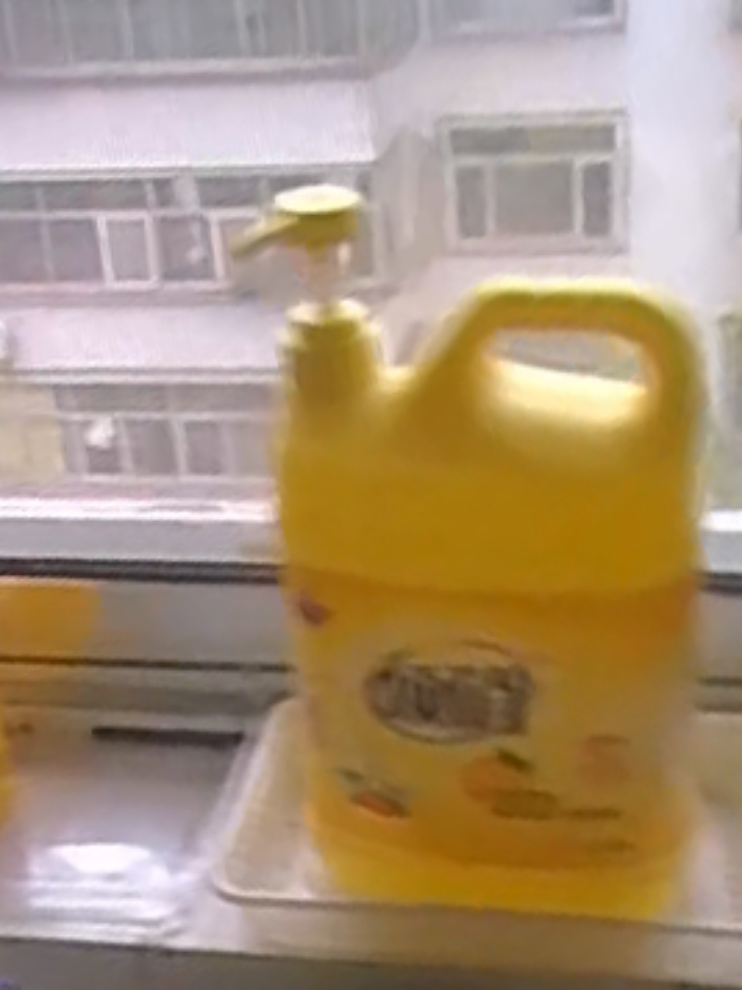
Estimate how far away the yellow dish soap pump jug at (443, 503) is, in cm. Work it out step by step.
Edge pixels: (360, 196), (337, 885)
Physical size ≈ 23.8 cm
Size in the image = √((360 − 337)² + (885 − 196)²) = 689 px
Focal length ≈ 1660 px
Depth = focal length × physical size / size in the image = 1660 × 23.8 / 689 = 57.3 cm
